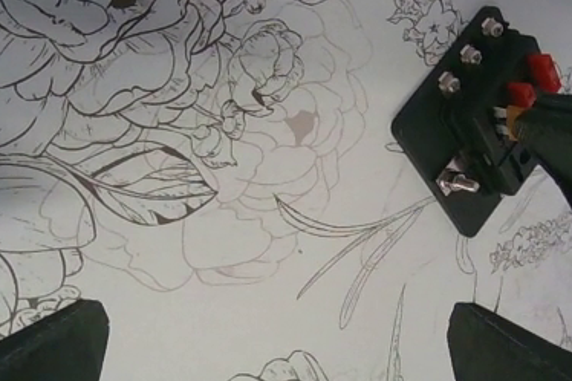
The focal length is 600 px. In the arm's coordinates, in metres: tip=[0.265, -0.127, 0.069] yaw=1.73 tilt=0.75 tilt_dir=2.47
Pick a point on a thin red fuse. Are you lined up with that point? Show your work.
Thin red fuse: pixel (543, 69)
Spot straight below the gripper: (151, 231)
Gap right in the picture ≈ 0.165 m
Gap up in the picture ≈ 0.043 m
Picture right, in the arm's axes = (cos(yaw), sin(yaw)) = (cos(1.73), sin(1.73)) = (-0.159, 0.987)
Picture up, in the arm's axes = (-sin(yaw), cos(yaw)) = (-0.987, -0.159)
Move = gap right × picture right + gap up × picture up = 0.165 × (-0.159, 0.987) + 0.043 × (-0.987, -0.159) = (-0.069, 0.156) m
Goal = tip + move = (0.265, -0.127) + (-0.069, 0.156) = (0.196, 0.029) m
Length of the move = √((-0.069)² + 0.156²) = 0.171 m
Lined up (within 0.02 m)? 0.171 ≥ 0.02, so no
